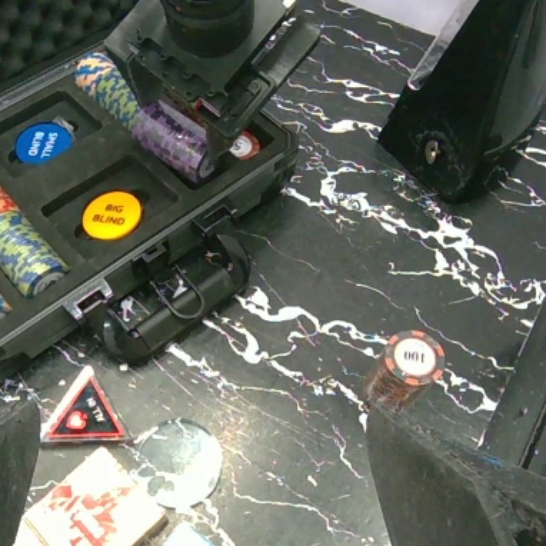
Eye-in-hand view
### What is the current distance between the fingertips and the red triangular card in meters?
0.282 m.

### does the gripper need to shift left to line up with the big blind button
Yep.

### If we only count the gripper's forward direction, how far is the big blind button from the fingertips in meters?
0.293 m.

